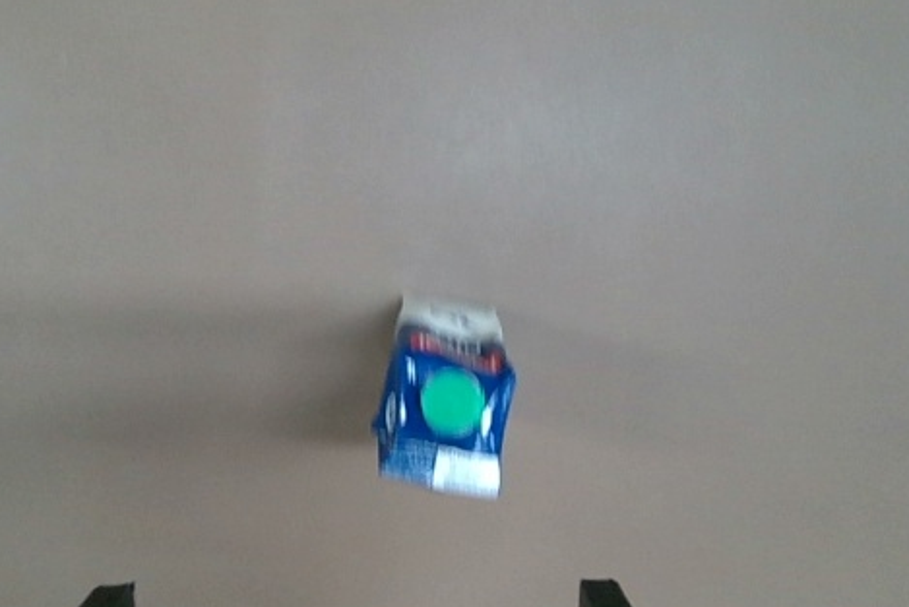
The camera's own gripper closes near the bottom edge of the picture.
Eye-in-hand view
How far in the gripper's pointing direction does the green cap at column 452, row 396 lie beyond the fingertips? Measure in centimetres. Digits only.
25.8
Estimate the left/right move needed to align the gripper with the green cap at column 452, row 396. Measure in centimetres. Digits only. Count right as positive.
3.8
